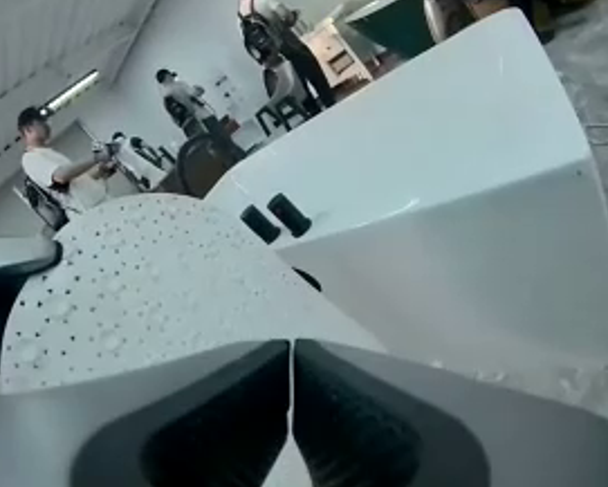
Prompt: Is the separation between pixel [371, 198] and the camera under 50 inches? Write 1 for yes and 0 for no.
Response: 1

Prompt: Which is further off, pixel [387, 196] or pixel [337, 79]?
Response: pixel [337, 79]

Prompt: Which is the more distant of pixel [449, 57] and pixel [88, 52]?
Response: pixel [88, 52]

